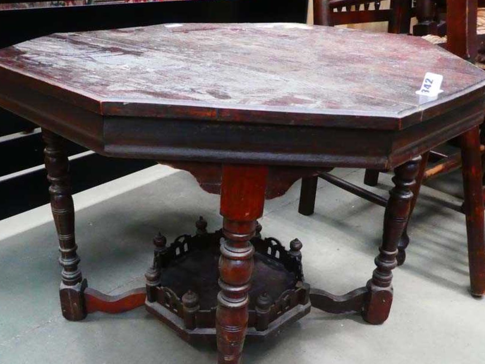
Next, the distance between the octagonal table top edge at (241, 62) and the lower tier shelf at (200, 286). 0.61 metres.
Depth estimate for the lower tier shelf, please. 1.76 metres.
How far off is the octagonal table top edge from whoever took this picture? 1.39 metres.
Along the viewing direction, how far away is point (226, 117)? 1.09 metres.
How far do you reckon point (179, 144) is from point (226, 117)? 0.10 metres.
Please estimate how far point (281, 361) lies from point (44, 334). 0.60 metres.
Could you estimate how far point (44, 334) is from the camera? 1.77 metres.
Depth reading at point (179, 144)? 1.13 metres.
